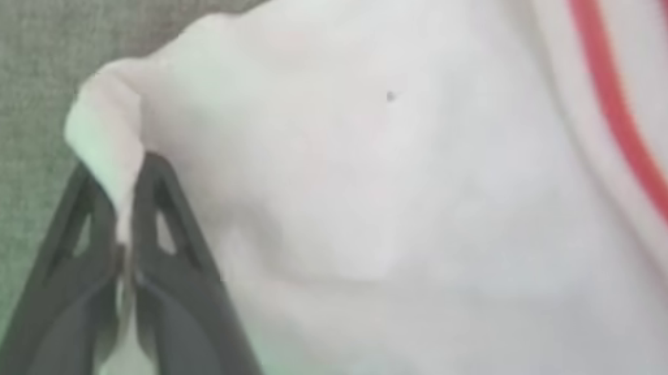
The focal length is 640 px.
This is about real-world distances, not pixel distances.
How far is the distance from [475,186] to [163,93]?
54 mm

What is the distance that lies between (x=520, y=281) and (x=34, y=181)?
3.18 inches

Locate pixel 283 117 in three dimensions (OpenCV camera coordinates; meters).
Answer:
(-0.008, -0.011, 0.108)

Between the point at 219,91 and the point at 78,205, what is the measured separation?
0.031 metres

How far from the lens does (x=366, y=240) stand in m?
0.115

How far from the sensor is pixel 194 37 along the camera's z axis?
0.333 feet

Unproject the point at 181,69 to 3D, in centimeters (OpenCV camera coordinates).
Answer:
(-2.3, -1.8, 10.0)

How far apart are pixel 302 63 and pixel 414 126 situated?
0.021 m

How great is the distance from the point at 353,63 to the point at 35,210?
6.0 centimetres

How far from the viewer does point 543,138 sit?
0.119 m

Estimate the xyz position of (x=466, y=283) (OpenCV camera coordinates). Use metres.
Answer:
(0.020, 0.015, 0.119)

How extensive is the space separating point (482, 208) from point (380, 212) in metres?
0.016

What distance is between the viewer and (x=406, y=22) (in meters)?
0.114

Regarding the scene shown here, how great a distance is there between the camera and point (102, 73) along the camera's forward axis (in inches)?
3.81

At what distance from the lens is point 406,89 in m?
0.115

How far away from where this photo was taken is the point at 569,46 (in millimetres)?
117

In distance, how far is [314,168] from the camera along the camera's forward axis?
0.363ft

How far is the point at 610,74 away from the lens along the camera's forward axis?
0.115 metres
